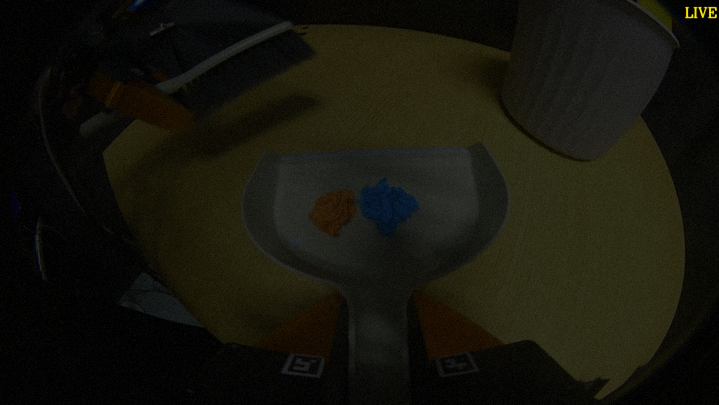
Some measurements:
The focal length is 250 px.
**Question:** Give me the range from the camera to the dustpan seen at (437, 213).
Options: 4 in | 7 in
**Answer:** 7 in

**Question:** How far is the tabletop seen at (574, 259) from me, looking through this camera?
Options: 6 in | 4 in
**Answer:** 6 in

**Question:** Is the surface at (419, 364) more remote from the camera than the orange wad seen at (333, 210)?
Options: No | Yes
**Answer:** No

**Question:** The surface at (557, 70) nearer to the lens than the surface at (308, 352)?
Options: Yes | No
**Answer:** No

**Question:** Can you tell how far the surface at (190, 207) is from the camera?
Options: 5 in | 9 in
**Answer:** 9 in

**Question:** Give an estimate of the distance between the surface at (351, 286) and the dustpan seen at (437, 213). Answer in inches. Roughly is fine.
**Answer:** 4 in

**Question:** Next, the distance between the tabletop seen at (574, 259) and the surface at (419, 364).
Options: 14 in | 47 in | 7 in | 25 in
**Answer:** 7 in

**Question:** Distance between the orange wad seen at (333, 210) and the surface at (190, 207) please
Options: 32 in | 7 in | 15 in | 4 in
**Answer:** 7 in

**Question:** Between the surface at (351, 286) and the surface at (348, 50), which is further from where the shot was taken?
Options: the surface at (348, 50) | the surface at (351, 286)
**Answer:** the surface at (348, 50)

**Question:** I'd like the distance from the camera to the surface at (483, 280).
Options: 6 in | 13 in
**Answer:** 6 in

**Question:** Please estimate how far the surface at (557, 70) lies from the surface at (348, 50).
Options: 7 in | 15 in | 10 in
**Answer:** 15 in

